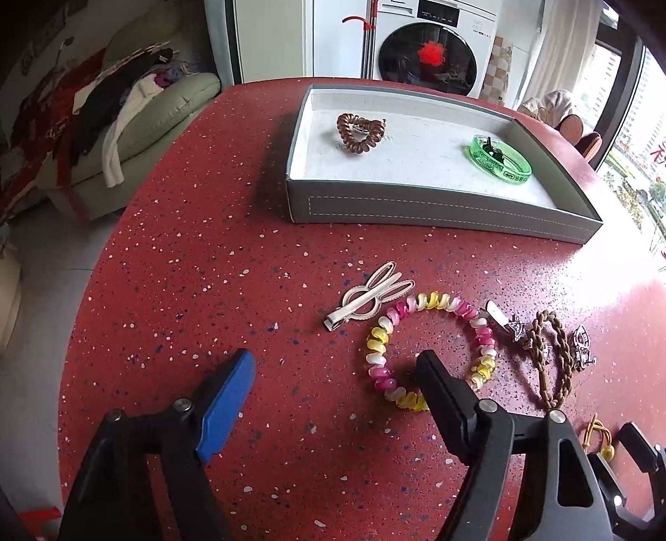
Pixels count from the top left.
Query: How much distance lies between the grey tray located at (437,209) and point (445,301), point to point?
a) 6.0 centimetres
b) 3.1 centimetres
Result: a)
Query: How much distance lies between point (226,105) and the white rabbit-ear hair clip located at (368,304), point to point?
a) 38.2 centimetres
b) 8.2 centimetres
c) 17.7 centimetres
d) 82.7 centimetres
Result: a)
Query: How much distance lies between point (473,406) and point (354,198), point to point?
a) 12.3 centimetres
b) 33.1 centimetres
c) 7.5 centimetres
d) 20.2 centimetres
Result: a)
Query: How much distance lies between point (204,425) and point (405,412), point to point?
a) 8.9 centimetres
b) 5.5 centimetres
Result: a)
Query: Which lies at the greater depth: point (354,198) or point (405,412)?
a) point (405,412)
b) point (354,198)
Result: b)
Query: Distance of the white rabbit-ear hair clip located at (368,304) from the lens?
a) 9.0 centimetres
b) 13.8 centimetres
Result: b)
